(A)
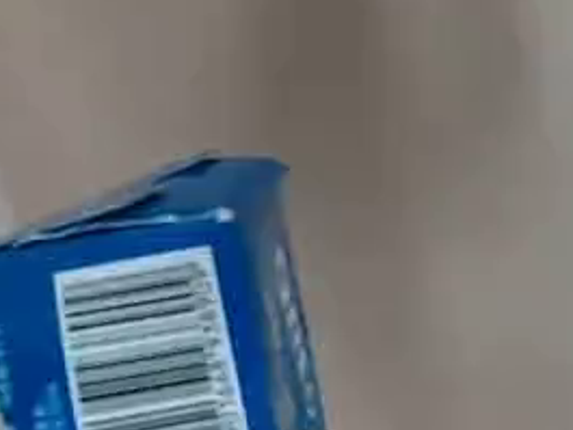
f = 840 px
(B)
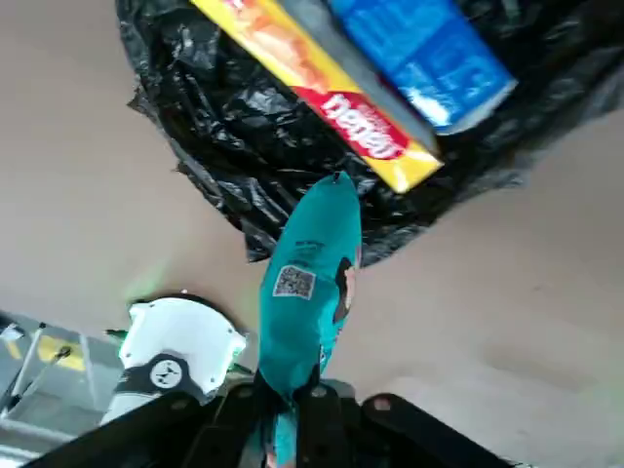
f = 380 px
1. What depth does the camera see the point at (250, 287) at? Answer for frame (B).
535 millimetres.
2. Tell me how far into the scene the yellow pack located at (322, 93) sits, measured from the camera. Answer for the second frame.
225 millimetres.
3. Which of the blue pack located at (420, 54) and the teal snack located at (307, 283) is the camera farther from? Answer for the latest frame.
The blue pack.
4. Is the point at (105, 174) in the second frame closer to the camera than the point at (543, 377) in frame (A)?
Yes.
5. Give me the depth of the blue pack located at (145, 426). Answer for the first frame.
119 millimetres.
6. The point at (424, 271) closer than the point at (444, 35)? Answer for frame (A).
No.
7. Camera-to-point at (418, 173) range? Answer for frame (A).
530 millimetres.
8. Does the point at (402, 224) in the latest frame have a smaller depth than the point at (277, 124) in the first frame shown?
Yes.
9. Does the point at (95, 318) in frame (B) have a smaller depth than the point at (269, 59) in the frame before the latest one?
No.
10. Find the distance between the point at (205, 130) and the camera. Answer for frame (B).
349 millimetres.
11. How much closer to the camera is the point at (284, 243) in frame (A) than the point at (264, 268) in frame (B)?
339 millimetres.
